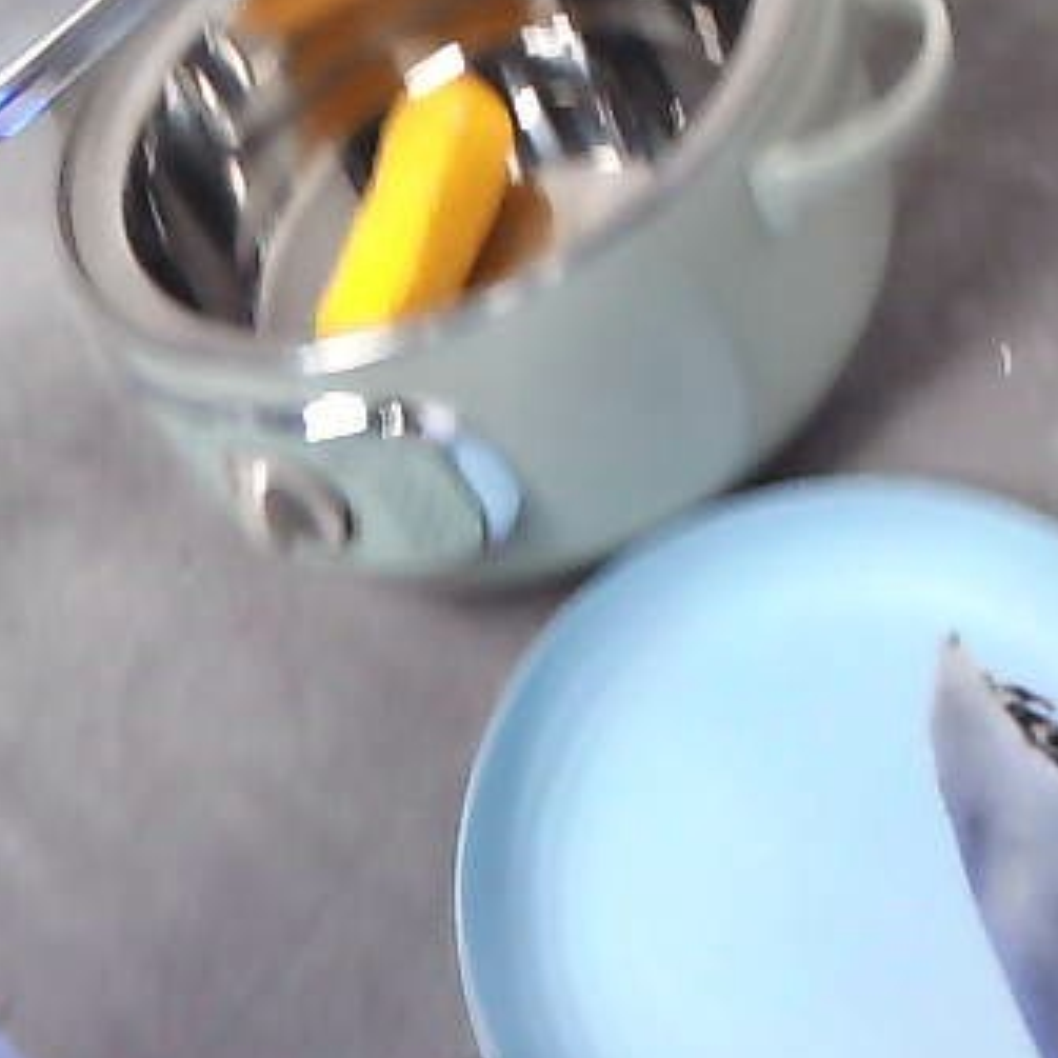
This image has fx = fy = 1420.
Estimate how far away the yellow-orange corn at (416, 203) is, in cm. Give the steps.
Actual size ≈ 4.4 cm
Endpoints: (368, 185), (495, 232)
Apparent size = √((495 - 368)² + (232 - 185)²) = 135 px
Depth = focal length × actual size / apparent size = 1420 × 4.4 / 135 = 46.3 cm
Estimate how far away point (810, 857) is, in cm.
36.7
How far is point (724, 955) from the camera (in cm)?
36.2
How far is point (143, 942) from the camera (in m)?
0.434
